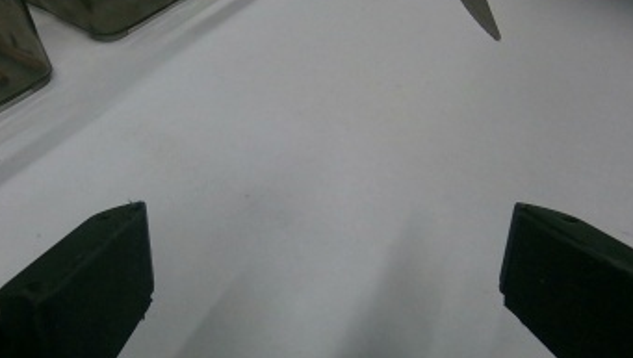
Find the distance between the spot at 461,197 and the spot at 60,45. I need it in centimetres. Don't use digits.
nineteen centimetres
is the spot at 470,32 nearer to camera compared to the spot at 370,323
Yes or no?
no
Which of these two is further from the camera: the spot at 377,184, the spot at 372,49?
the spot at 372,49
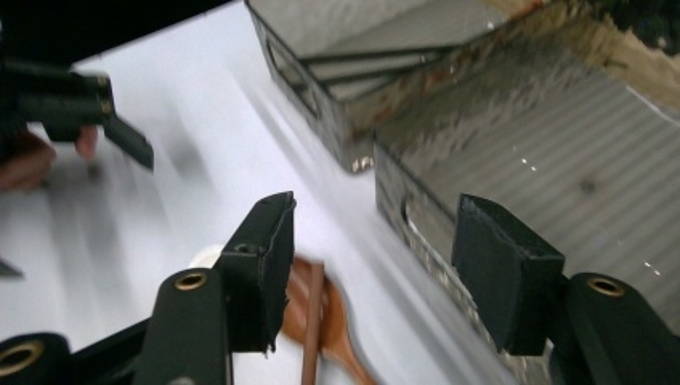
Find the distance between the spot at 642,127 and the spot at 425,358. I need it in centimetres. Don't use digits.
twenty-four centimetres
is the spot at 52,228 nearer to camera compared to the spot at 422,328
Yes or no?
no
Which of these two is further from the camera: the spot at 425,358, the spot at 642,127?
the spot at 642,127
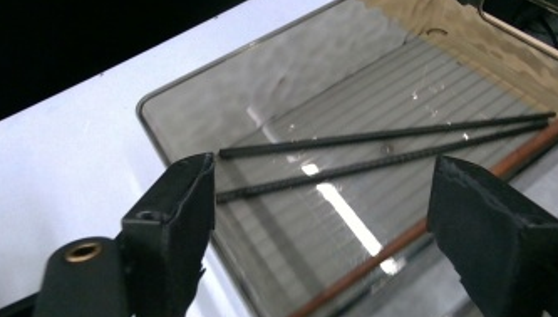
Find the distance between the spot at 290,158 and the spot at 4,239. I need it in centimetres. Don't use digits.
twenty-one centimetres
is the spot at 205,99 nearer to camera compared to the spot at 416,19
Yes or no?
yes
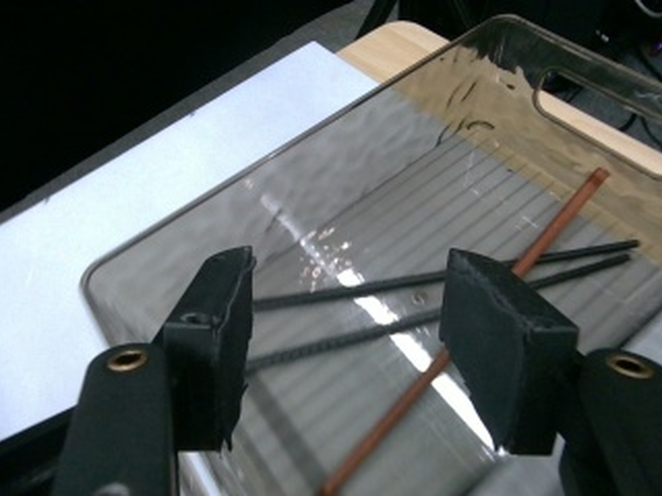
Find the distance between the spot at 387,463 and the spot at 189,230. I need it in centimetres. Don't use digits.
fourteen centimetres
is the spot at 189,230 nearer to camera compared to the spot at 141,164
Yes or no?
yes
